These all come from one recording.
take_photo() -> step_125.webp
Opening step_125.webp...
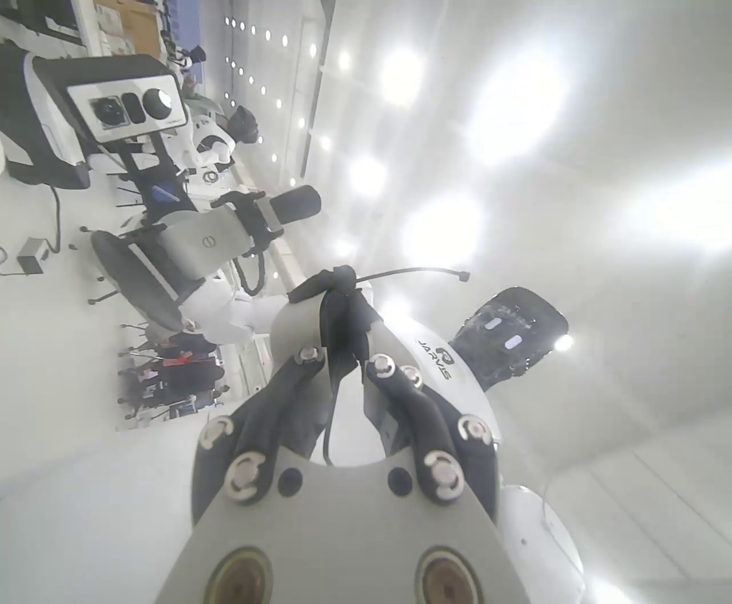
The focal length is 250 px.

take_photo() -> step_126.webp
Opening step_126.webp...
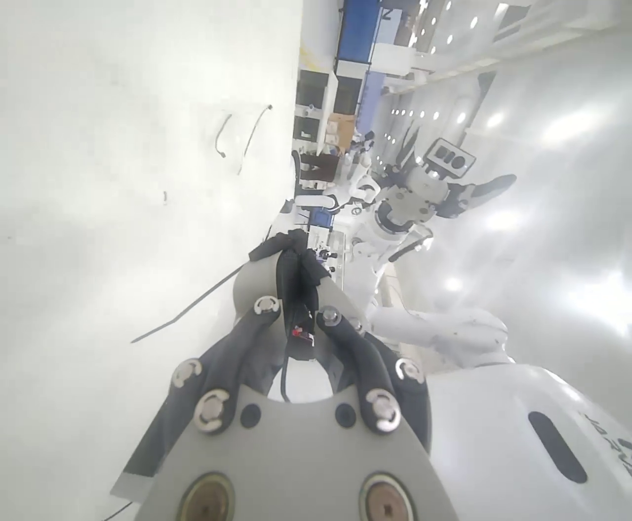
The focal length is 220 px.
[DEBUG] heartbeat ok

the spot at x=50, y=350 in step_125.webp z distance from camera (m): 1.85
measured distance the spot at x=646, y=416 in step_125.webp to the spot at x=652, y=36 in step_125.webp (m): 4.12
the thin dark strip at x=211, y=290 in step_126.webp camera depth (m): 0.32
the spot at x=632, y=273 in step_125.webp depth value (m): 2.98
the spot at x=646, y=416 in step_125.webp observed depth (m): 3.09
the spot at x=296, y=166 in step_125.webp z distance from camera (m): 5.71
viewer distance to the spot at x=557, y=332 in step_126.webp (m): 2.98
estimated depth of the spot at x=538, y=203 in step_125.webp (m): 3.38
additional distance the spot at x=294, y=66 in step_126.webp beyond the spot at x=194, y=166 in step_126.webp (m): 0.29
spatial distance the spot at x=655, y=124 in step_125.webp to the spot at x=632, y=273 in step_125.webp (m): 1.55
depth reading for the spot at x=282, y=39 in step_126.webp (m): 0.41
